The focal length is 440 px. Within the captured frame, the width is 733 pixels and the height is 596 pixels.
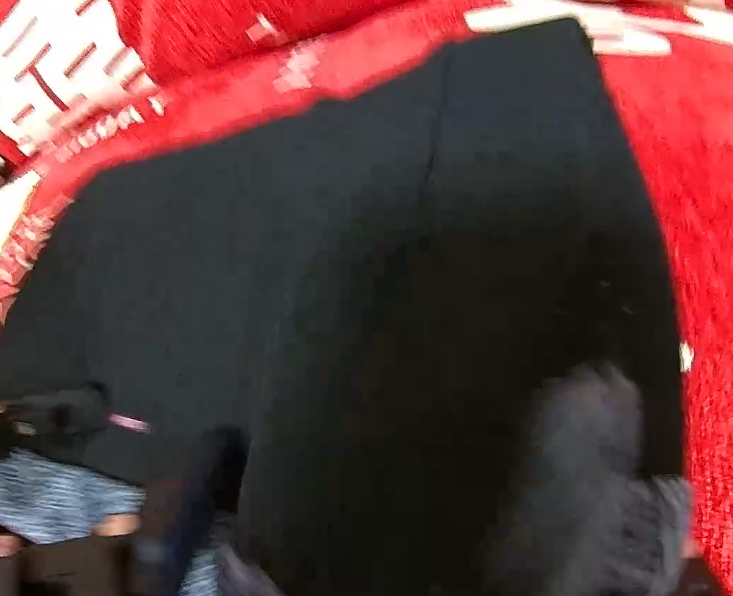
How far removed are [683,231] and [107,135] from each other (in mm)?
582

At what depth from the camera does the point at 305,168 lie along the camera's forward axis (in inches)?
7.04

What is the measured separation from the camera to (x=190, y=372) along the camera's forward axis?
0.146m

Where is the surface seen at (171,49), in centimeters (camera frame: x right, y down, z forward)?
(-22.4, -30.1, 41.8)

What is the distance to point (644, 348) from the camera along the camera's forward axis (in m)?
0.108

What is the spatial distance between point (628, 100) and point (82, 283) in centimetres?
31.9

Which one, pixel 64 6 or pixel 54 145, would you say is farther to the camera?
pixel 54 145

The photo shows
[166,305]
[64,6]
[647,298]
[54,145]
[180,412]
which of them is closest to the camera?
[647,298]

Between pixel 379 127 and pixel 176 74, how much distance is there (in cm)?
42.2

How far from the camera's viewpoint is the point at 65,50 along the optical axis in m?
0.415

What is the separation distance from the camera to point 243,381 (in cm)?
13.7

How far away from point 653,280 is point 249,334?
0.448 feet

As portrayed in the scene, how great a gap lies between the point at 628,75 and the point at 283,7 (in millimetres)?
323

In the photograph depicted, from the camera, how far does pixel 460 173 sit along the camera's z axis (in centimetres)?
15.0

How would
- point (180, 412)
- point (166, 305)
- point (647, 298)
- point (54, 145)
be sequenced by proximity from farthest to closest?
point (54, 145) > point (166, 305) > point (180, 412) > point (647, 298)

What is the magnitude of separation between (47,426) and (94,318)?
5.9 cm

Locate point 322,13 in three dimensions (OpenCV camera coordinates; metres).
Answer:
(-0.039, -0.287, 0.368)

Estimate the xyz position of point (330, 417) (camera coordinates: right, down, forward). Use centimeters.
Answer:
(-1.0, 3.3, 11.8)

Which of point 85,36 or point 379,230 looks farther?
point 85,36

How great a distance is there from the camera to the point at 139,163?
0.229 metres

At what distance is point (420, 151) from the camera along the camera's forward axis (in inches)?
6.34

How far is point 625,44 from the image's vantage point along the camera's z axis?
0.247m

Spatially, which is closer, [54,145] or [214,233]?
[214,233]
